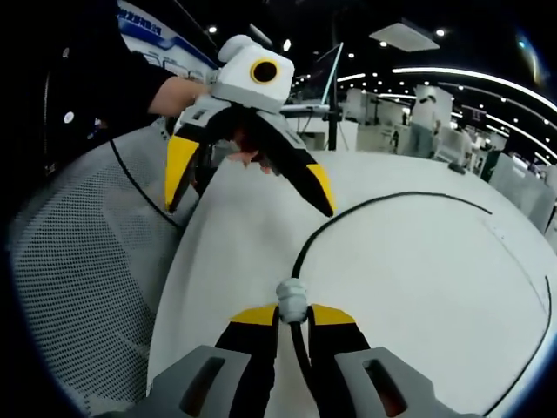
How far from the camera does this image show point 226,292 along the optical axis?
0.165 metres

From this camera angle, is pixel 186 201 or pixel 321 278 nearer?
pixel 321 278

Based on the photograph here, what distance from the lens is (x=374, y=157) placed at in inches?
22.50

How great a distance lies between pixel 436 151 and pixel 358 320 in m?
3.188

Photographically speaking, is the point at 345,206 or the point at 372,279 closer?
the point at 372,279

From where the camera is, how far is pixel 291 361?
0.109 m

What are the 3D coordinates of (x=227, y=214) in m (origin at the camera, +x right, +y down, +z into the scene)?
(-0.091, -0.001, 0.281)

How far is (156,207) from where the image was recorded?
8.14 inches

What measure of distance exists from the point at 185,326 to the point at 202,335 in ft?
0.066

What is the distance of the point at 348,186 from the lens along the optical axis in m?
0.359

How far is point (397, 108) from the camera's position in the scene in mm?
3538

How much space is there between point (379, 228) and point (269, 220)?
0.161 metres

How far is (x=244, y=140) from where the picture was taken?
0.182 m

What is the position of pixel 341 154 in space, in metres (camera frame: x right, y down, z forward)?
(0.186, -0.203, 0.571)

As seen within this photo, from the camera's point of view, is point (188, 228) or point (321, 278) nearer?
point (321, 278)

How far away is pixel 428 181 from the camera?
41.1 centimetres

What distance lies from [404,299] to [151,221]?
12.22 inches

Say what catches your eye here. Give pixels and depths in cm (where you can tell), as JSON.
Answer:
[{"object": "cable", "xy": [343, 213]}, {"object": "gland", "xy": [293, 298], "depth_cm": 11.2}]
